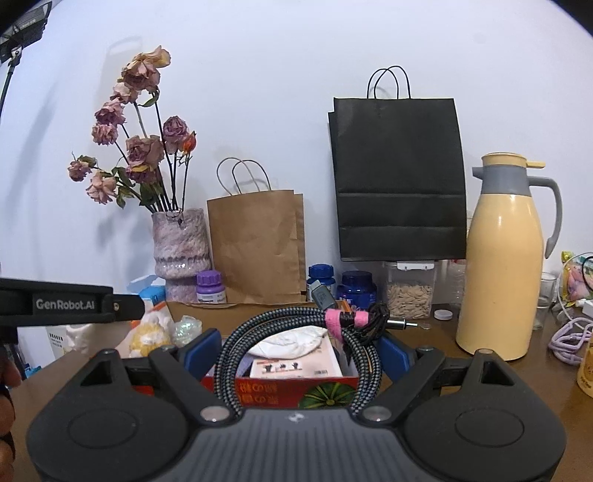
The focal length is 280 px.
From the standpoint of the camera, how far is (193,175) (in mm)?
622

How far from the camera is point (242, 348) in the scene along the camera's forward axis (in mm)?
135

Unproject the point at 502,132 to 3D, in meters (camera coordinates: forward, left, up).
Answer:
(0.492, -0.519, 0.342)

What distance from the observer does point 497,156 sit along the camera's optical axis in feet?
0.982

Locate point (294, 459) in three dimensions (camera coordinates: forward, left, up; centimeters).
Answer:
(4.2, 0.1, -3.5)

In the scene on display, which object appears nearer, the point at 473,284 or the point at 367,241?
the point at 473,284

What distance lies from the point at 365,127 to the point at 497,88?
450 mm

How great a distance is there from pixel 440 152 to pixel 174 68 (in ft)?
2.343

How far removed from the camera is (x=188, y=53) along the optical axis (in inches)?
21.71

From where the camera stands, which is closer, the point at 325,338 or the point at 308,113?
the point at 325,338

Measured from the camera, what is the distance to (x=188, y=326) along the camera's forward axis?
395mm

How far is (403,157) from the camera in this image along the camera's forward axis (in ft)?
1.497

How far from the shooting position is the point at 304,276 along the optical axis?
0.595 m

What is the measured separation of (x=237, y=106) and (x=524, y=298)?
0.698 metres

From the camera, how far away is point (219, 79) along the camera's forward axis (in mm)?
562

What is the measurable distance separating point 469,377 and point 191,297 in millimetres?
583

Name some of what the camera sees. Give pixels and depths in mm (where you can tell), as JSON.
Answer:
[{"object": "wooden table", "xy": [426, 333], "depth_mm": 449}, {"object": "coiled braided cable", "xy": [296, 333]}, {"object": "cream thermos jug", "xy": [500, 267], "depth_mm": 308}]

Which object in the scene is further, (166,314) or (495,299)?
(166,314)
